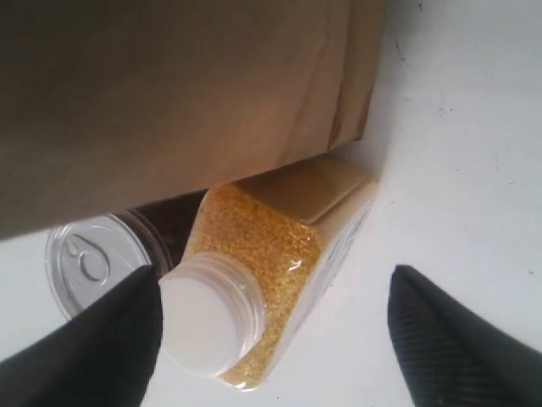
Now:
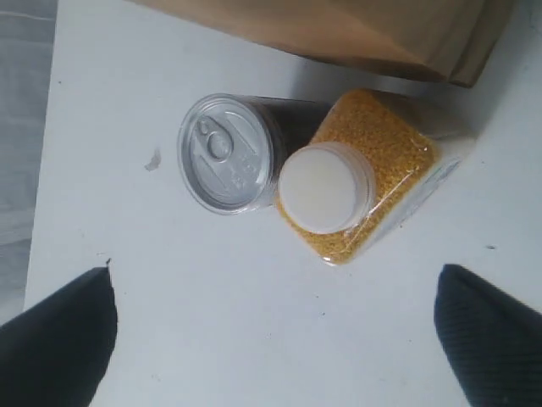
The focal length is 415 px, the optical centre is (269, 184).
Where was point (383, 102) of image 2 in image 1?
[252, 192]
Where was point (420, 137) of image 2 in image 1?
[299, 227]
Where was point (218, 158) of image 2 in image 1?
[97, 281]
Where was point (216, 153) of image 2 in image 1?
[93, 275]
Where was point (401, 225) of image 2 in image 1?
[331, 285]
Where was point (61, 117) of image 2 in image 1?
out of view
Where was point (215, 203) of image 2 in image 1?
hidden
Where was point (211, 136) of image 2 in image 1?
[82, 256]
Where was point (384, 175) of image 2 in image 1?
[272, 277]
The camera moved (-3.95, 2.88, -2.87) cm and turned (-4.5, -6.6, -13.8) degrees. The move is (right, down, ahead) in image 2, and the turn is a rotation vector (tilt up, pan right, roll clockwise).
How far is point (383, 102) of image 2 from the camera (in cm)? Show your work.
Match in image 1: (252, 192)
Lens distortion: small
Without the rotation = (252, 192) rotated by (4.5, 6.6, 13.8) degrees = (302, 161)
Shift in x = 302 − 383 = -81 px
Pixels from centre = 302 − 269 = 33 px
Depth = (focal length × move right − pixels from centre × move ahead) / shift = (415 × (-3.95) − 33 × (-2.87)) / (-81) = (-1639.25 − (-94.71)) / (-81) = -1544.54 / (-81) = 19.1 cm
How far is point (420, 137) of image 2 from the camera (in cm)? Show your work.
Match in image 1: (299, 227)
Lens distortion: small
Without the rotation = (299, 227) rotated by (4.5, 6.6, 13.8) degrees = (340, 207)
Shift in x = 340 − 420 = -80 px
Pixels from centre = 340 − 269 = 71 px
Depth = (focal length × move right − pixels from centre × move ahead) / shift = (415 × (-3.95) − 71 × (-2.87)) / (-80) = (-1639.25 − (-203.77)) / (-80) = -1435.48 / (-80) = 17.9 cm
